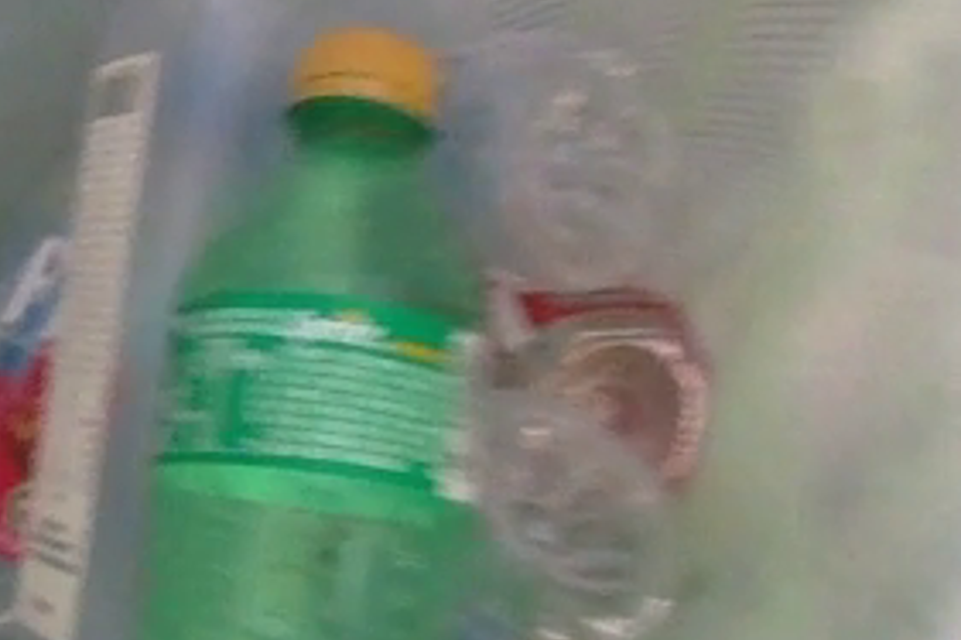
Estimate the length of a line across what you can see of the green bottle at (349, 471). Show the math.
Actual size: about 5.5 cm
Edge pixels: (165, 440), (465, 491)
Apparent size = sqrt((465 - 165)^2 + (491 - 440)^2) = 304 px
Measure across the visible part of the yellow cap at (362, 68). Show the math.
Actual size: about 3.0 cm
Edge pixels: (303, 59), (438, 81)
Apparent size = sqrt((438 - 303)^2 + (81 - 59)^2) = 137 px
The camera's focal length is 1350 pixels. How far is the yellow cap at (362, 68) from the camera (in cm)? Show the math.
Depth = focal length * actual size / apparent size = 1350 * 3.0 / 137 = 29.6 cm
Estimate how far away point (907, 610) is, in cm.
14.5
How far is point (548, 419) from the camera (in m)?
0.317
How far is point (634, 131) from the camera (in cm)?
32.3
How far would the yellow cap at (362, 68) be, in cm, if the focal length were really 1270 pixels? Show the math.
Depth = focal length * actual size / apparent size = 1270 * 3.0 / 137 = 27.8 cm
